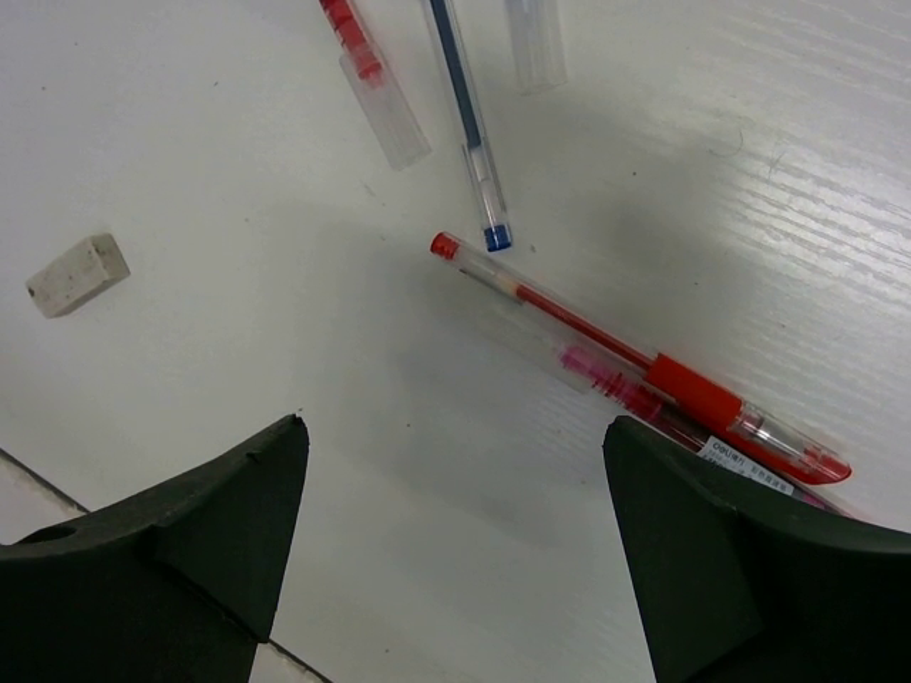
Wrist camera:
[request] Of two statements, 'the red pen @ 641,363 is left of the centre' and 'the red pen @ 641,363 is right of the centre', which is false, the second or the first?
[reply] The first.
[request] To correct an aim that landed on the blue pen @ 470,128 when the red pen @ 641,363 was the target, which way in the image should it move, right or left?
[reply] Right.
